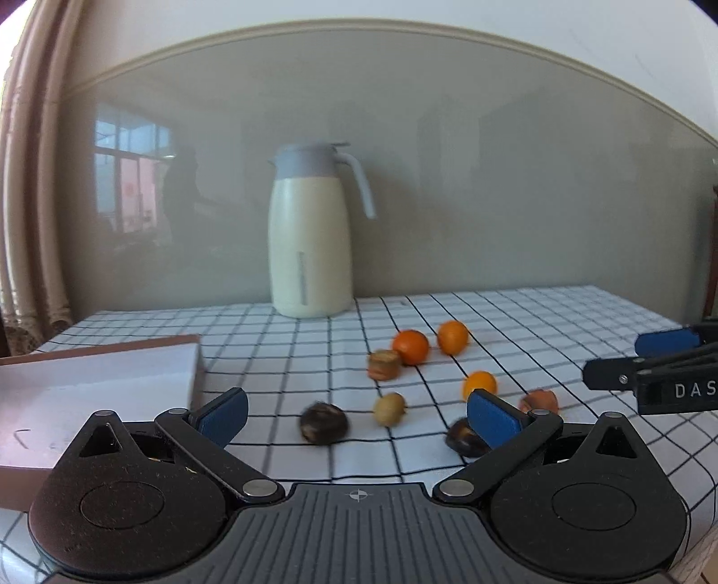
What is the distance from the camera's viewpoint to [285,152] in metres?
0.462

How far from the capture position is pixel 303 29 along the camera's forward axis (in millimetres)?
484

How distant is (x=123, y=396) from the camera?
0.281m

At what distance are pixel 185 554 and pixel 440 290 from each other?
2.107 ft

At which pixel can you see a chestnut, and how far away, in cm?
[323,423], 24.0 cm

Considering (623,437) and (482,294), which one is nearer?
(623,437)

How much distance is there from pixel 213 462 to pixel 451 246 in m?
0.619

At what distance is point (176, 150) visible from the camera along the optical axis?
532mm

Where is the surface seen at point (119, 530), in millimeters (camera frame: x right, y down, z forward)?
(-43, 40, 39)

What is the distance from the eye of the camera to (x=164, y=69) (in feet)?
1.563

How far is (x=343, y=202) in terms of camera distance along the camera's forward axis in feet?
1.664

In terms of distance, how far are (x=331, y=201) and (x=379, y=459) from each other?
1.246ft

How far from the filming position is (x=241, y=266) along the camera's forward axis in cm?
60.6

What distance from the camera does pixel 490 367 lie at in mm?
349

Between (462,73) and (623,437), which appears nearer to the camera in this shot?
(623,437)

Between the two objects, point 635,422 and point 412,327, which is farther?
point 412,327

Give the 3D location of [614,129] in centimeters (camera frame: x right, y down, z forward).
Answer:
(65.6, -46.2, 57.1)

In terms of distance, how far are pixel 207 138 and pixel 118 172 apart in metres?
0.219
